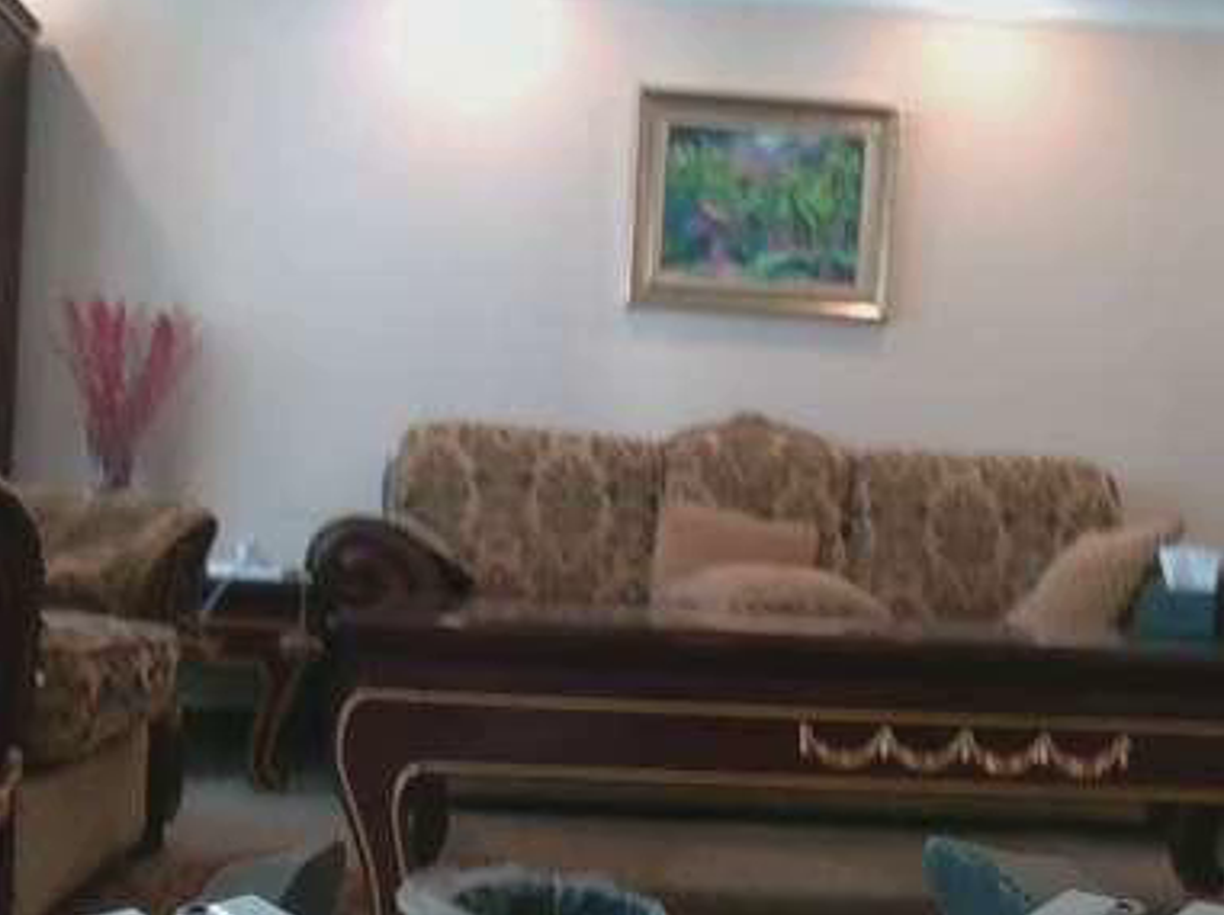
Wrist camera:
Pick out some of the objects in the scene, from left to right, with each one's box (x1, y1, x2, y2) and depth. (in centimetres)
1. pink flower vase: [61, 295, 199, 488], 363.0 cm
2. wooden side table: [180, 571, 321, 790], 294.8 cm
3. brown floral sofa: [308, 414, 1121, 623], 347.1 cm
4. framed colorful painting: [630, 90, 900, 321], 381.4 cm
5. beige cushion: [652, 501, 819, 600], 342.1 cm
6. beige cushion: [659, 562, 890, 623], 293.5 cm
7. beige cushion: [1009, 520, 1182, 636], 314.8 cm

